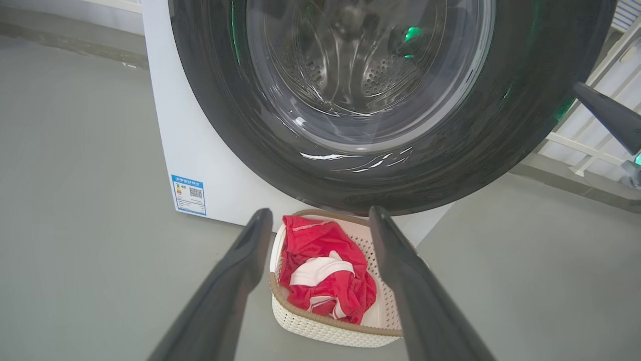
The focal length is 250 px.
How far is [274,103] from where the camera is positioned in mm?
415

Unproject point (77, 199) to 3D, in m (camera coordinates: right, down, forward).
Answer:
(-0.611, 0.015, 0.572)

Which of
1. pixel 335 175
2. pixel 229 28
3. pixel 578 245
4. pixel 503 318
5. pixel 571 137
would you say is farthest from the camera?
pixel 571 137

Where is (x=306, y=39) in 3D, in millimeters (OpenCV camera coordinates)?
(-28, -243, 380)

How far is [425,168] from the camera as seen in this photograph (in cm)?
41.1

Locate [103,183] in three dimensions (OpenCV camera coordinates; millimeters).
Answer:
(-593, -28, 627)

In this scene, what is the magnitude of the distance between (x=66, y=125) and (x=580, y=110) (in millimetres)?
2381

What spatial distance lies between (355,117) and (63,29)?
1.688 meters

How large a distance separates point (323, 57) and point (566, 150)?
192.5 cm

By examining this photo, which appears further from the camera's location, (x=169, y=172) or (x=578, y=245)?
(x=578, y=245)

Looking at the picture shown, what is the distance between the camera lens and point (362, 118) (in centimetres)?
43.8

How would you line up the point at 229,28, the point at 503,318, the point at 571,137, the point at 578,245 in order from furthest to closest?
the point at 571,137 → the point at 578,245 → the point at 503,318 → the point at 229,28

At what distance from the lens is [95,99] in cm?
89.1

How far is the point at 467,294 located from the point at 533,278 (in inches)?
12.62

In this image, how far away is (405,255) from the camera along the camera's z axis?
0.254 ft

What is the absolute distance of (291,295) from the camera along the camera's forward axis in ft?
1.547

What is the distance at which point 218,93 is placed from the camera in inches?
14.55

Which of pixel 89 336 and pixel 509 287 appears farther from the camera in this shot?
pixel 509 287

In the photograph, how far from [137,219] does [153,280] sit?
7.10 inches

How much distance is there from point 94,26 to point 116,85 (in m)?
0.609

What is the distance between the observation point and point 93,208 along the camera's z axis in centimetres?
56.9

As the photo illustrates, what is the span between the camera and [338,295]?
1.420ft
